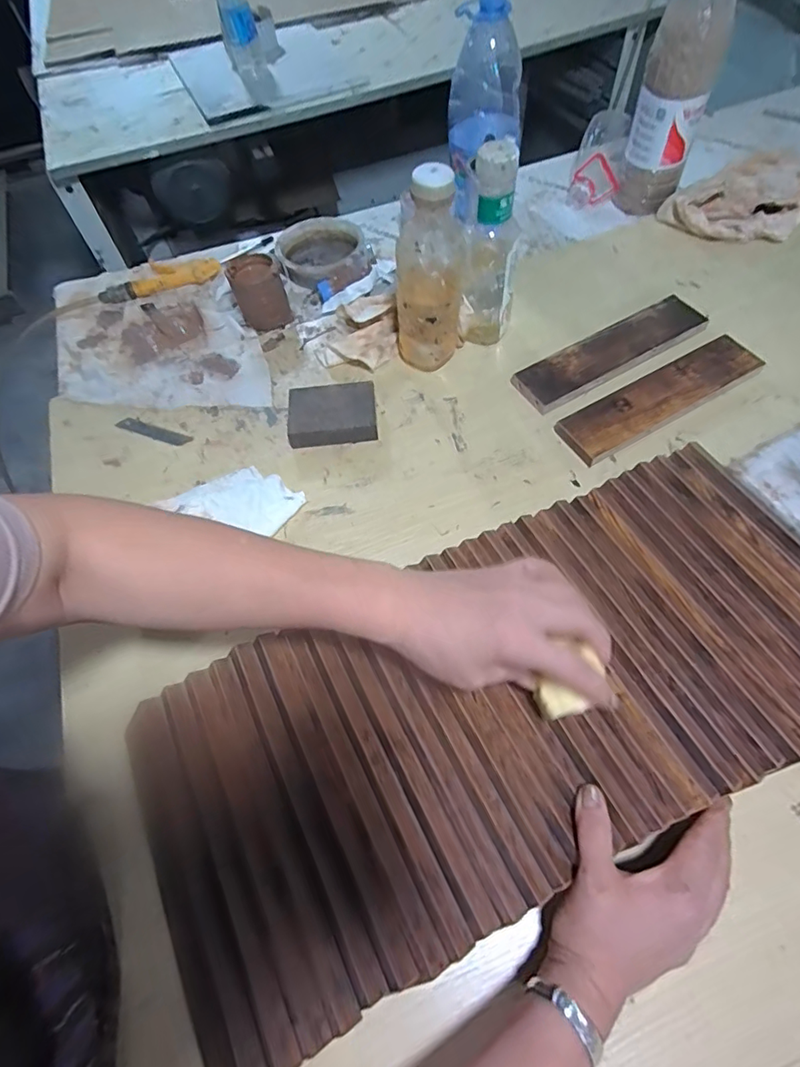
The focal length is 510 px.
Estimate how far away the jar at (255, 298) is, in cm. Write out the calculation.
Edge pixels: (246, 254), (270, 331)
Physical span ≈ 10.7 cm
Span in the image = sqrt((270 - 246)^2 + (331 - 254)^2) = 81 px
Depth = focal length * physical span / span in the image = 510 * 10.7 / 81 = 67.4 cm
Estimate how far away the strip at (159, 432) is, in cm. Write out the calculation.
Edge pixels: (120, 421), (187, 443)
Physical span ≈ 8.4 cm
Span in the image = sqrt((187 - 120)^2 + (443 - 421)^2) = 71 px
Depth = focal length * physical span / span in the image = 510 * 8.4 / 71 = 60.3 cm
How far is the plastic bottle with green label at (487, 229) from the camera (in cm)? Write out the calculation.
Edge pixels: (501, 139), (484, 345)
Physical span ≈ 22.8 cm
Span in the image = sqrt((501 - 484)^2 + (345 - 139)^2) = 207 px
Depth = focal length * physical span / span in the image = 510 * 22.8 / 207 = 56.2 cm
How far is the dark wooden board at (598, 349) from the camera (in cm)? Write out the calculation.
Edge pixels: (523, 396), (696, 310)
Physical span ≈ 23.4 cm
Span in the image = sqrt((696 - 523)^2 + (396 - 310)^2) = 193 px
Depth = focal length * physical span / span in the image = 510 * 23.4 / 193 = 61.8 cm
